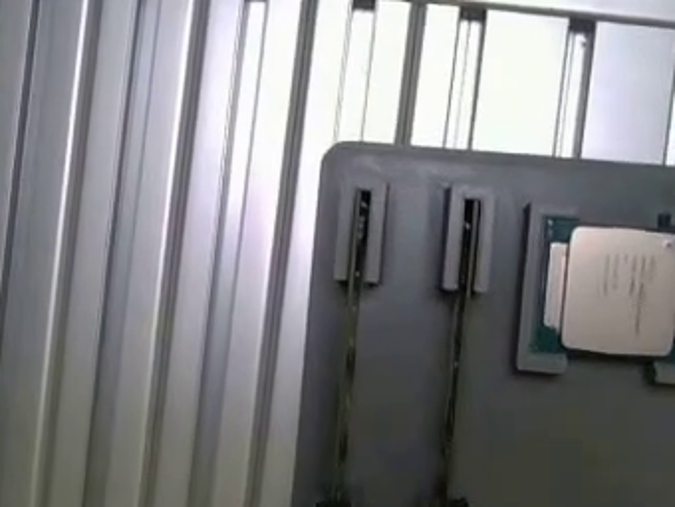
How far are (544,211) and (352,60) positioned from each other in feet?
0.293

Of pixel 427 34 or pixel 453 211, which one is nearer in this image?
pixel 453 211

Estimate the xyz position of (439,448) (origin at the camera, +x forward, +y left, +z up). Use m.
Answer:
(0.276, -0.036, -0.069)

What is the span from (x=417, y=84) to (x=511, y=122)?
0.119ft

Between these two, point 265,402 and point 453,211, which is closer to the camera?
point 453,211

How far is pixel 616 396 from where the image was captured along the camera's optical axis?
0.274 m

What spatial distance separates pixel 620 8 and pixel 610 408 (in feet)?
0.469

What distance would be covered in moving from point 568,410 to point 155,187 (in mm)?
170

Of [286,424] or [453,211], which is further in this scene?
[286,424]

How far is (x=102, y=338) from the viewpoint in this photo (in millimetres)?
290

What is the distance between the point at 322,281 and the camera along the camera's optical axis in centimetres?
28.2

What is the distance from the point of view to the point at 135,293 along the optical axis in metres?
0.289

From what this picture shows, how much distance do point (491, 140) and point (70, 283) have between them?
164 millimetres

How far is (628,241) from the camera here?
0.262 m

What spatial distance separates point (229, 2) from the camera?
293mm

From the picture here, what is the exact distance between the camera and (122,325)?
0.290 meters

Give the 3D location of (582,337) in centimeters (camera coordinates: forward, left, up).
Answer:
(26.2, -8.2, -2.8)

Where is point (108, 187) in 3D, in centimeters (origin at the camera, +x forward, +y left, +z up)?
(29.1, 8.5, 2.4)

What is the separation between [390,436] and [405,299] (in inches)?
1.94

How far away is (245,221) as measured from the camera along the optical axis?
11.37 inches

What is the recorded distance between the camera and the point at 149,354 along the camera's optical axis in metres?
0.288
